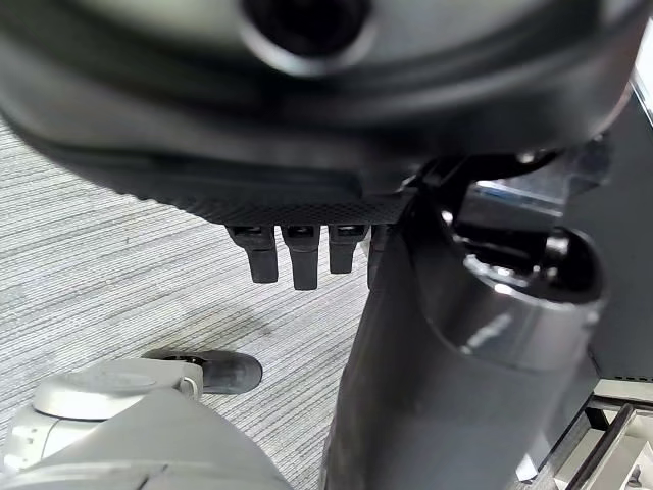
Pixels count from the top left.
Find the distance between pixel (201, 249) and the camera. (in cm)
52.4

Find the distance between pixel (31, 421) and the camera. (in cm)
20.3

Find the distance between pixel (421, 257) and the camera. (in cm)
6.3

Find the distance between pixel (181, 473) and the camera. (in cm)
10.6

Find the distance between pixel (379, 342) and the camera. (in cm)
7.3

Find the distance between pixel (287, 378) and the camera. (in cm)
59.8

